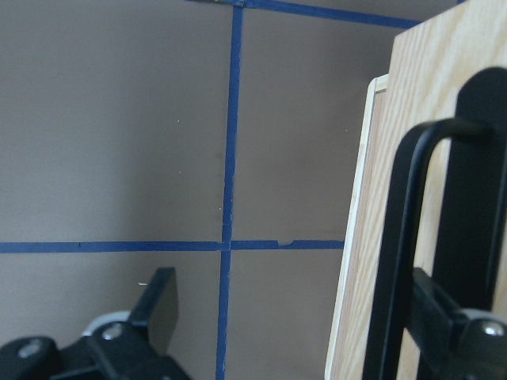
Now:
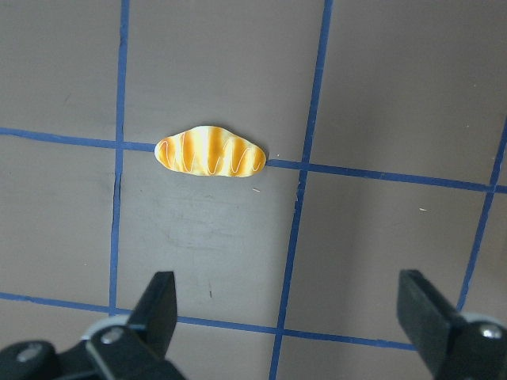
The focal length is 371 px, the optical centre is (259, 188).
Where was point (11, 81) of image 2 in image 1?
out of view
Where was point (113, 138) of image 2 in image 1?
out of view
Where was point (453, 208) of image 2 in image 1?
[183, 276]
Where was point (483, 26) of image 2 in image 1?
[173, 48]
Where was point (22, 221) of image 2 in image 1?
out of view
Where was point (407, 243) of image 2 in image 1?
hidden
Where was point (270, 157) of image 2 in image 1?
out of view
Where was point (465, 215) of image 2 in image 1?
[200, 283]
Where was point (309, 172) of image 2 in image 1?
out of view
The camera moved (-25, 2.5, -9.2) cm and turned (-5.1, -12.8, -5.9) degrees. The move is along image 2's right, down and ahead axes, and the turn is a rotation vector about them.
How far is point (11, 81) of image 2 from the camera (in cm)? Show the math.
In image 1: out of view, so can't triangulate
Depth by eye ≈ 46.6 cm
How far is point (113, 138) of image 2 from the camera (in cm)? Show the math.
In image 1: out of view, so can't triangulate
Depth by eye ≈ 47.8 cm
